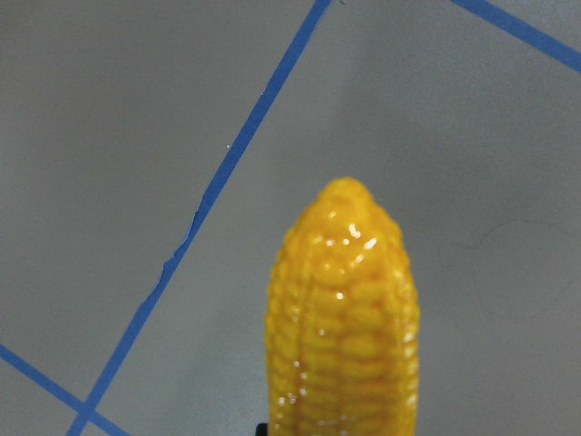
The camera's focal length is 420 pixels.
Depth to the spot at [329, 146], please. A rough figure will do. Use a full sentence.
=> By my estimate, the spot at [329, 146] is 0.29 meters from the camera.
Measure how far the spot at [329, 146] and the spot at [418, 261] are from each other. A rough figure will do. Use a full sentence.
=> Measured point to point, the spot at [329, 146] and the spot at [418, 261] are 0.10 meters apart.
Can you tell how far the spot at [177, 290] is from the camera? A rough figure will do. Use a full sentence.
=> The camera is separated from the spot at [177, 290] by 0.32 meters.
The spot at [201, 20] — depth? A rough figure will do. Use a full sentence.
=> In camera coordinates, the spot at [201, 20] has a depth of 0.29 meters.
